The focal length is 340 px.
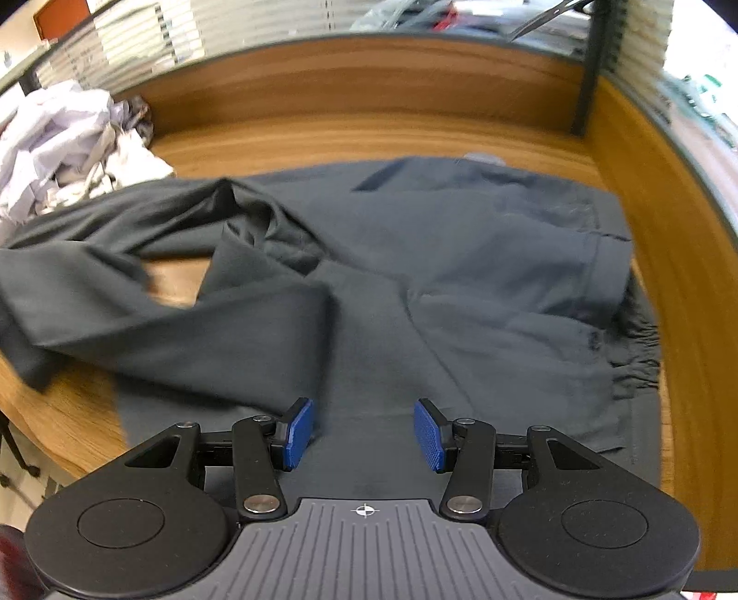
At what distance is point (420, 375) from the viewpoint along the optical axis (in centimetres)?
23.1

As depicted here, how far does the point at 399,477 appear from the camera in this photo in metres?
0.20

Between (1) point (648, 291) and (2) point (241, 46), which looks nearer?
(1) point (648, 291)

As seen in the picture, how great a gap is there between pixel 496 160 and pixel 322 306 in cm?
29.6

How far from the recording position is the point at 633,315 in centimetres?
22.4

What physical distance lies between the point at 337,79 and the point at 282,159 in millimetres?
179

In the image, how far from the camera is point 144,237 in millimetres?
340

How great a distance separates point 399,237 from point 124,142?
53.5 centimetres

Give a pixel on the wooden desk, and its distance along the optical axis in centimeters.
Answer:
[369, 139], 42.6 centimeters

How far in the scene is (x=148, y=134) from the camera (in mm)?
520

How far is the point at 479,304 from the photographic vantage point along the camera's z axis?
0.25 metres

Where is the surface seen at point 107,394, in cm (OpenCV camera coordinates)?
(-24.2, 7.8, 25.5)

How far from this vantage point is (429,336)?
0.810ft

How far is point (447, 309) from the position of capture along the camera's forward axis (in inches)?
9.97

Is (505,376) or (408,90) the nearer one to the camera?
(505,376)

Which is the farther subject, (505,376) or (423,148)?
(423,148)

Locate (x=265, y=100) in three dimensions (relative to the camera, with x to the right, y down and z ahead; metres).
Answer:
(-0.165, -0.366, 0.491)

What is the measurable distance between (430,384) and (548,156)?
1.206ft
